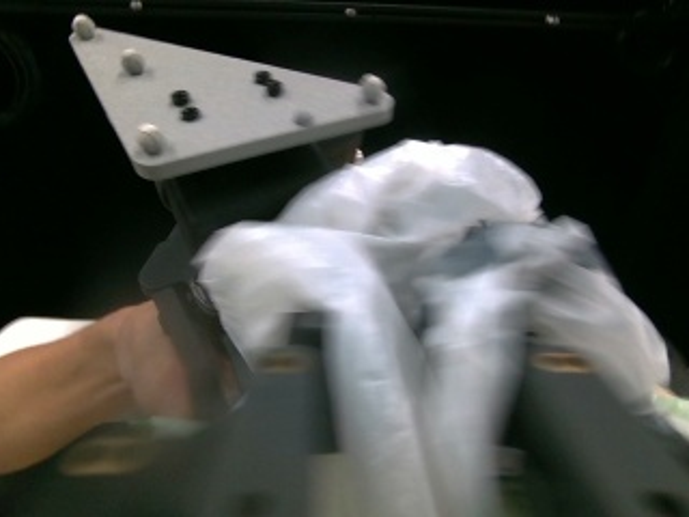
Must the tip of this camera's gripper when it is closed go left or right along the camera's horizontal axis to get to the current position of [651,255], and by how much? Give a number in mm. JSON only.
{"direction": "right", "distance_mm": 979}

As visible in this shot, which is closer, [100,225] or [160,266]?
[160,266]

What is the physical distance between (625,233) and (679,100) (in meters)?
0.448

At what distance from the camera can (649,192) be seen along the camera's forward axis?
1.442 m

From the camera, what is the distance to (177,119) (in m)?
0.108

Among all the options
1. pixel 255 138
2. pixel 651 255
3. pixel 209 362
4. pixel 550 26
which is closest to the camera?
pixel 255 138

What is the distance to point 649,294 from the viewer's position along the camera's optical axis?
152.0 cm

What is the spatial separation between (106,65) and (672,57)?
1.601m

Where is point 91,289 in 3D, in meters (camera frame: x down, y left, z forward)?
(0.090, 0.725, 1.350)

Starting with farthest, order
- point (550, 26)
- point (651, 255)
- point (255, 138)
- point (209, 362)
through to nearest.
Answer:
1. point (651, 255)
2. point (550, 26)
3. point (209, 362)
4. point (255, 138)

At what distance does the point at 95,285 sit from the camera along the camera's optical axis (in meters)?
1.345

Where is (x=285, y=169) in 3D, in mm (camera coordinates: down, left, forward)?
(-24, 16, 128)

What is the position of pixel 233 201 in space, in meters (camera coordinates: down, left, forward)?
(-0.015, 0.030, 0.127)

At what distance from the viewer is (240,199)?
0.127 meters

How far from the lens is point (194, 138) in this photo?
0.344 ft

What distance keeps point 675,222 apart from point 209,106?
1.641 m

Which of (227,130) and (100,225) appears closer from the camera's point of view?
(227,130)

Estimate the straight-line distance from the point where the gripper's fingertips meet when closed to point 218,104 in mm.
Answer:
60

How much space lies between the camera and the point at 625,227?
1549mm

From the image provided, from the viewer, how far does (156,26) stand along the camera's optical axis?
1015 mm

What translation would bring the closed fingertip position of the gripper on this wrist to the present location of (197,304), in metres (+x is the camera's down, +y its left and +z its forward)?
(0.007, 0.053, 0.024)

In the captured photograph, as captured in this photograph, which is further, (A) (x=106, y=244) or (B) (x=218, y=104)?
(A) (x=106, y=244)

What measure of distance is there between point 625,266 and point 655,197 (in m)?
0.266

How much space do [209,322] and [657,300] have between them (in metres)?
1.731

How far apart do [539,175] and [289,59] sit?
0.872 metres

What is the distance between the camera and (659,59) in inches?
52.07
